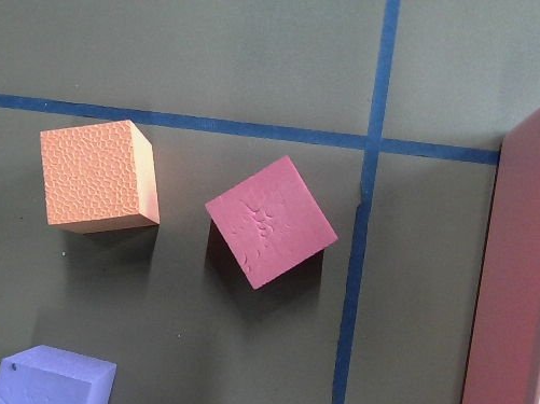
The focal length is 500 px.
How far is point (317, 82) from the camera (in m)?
0.360
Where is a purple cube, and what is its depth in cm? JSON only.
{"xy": [51, 399], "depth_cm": 31.2}
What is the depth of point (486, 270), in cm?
34.0
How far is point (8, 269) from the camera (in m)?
0.377
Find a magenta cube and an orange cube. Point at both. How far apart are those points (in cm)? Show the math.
Magenta cube: pixel (268, 218), depth ≈ 30.4 cm
Orange cube: pixel (98, 167), depth ≈ 31.2 cm
Offset across the image ≈ 11.0 cm
Depth offset = 31.2 − 30.4 = 0.8 cm
Straight-line distance = √(offset across the image² + depth offset²) = √(11.0² + 0.8²) = 11.0 cm
